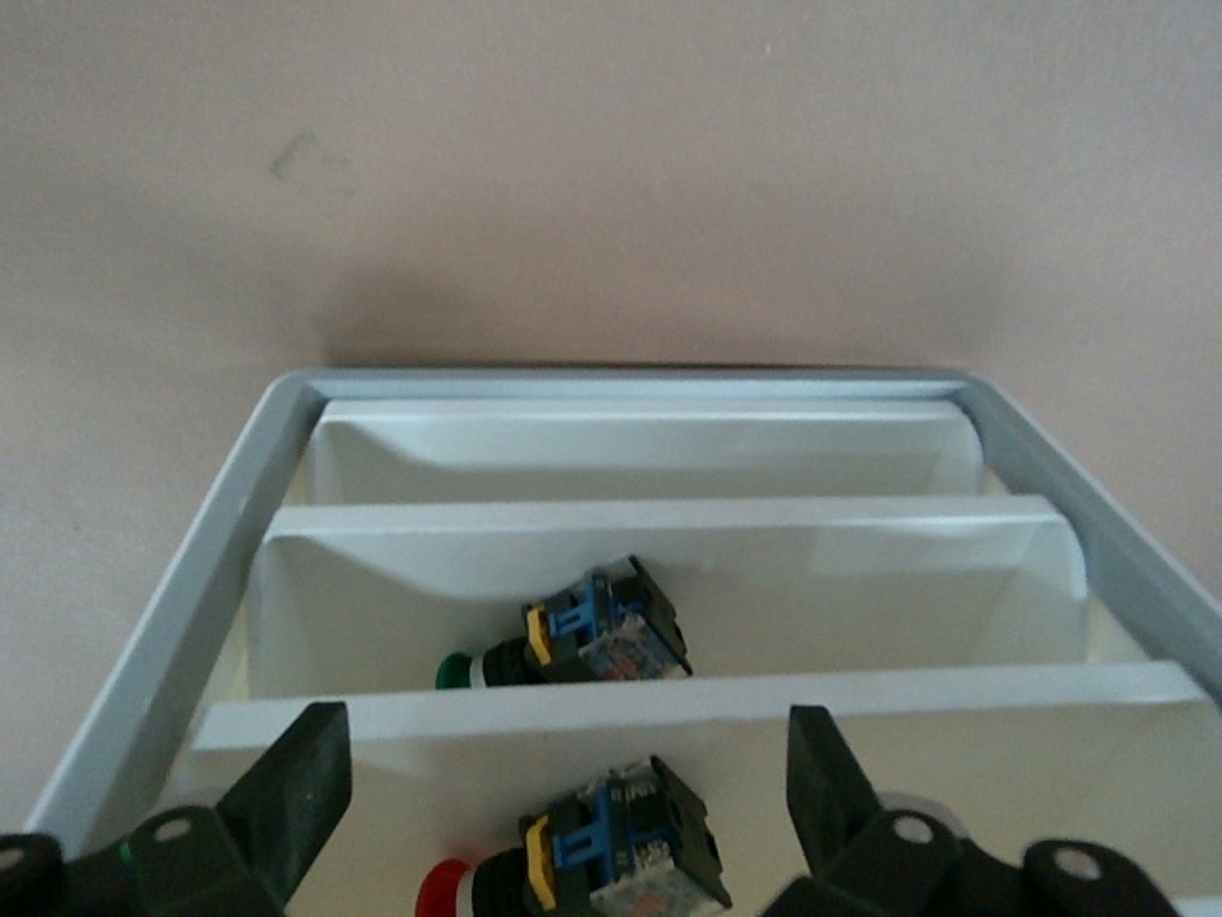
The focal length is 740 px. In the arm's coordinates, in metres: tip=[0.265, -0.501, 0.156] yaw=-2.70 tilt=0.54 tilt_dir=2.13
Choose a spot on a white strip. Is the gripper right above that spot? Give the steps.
White strip: at (422, 715)
Going straight down, the gripper lands at: (569, 711)
Gap right in the image ≈ -0.034 m
Gap up in the image ≈ 0.003 m
Image right, in the arm's axes = (cos(yaw), sin(yaw)) = (cos(-2.70), sin(-2.70)) = (-0.904, -0.427)
Image up, in the arm's axes = (-sin(yaw), cos(yaw)) = (0.427, -0.904)
Move = gap right · image right + gap up · image up = -0.034 · (-0.904, -0.427) + 0.003 · (0.427, -0.904) = (0.032, 0.012) m
New position = tip + move = (0.265, -0.501) + (0.032, 0.012) = (0.297, -0.489) m
Distance to move = √(0.032² + 0.012²) = 0.034 m
Lined up (within 0.02 m)? 0.034 ≥ 0.02, so no
